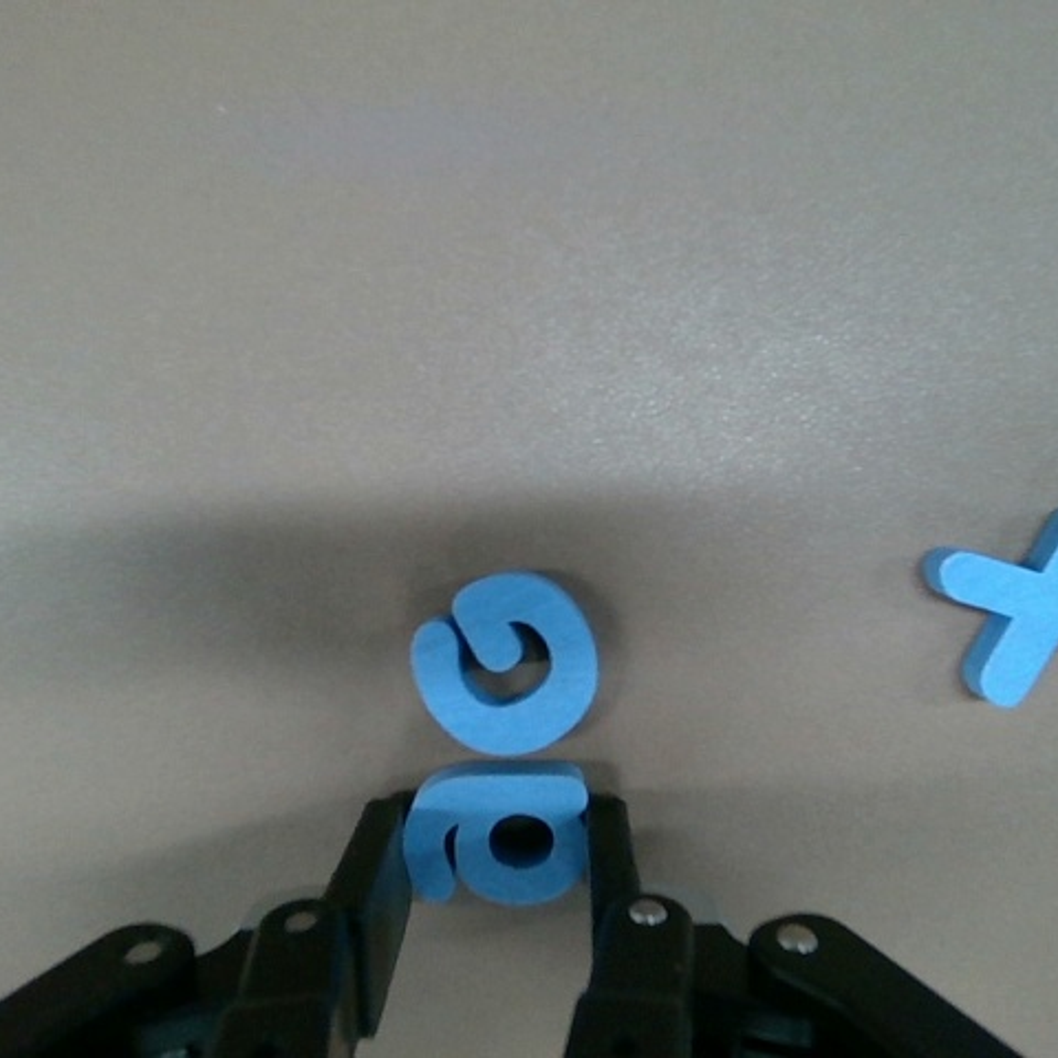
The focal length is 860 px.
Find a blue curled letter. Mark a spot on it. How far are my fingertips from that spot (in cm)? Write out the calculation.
Where the fingertips would meet: pixel (495, 843), depth ≈ 16.4 cm
Blue curled letter: pixel (494, 605), depth ≈ 14.7 cm
Forward = object depth − fingertip depth = 14.7 − 16.4 = -1.7 cm
Right of the fingertips ≈ 0.1 cm
Down from the fingertips ≈ -4.7 cm
Distance = √(forward² + right² + down²) = √((-1.7)² + 0.1² + (-4.7)²) = 5.0 cm
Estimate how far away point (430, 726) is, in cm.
15.4
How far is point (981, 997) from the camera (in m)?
0.156
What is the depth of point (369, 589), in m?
0.153
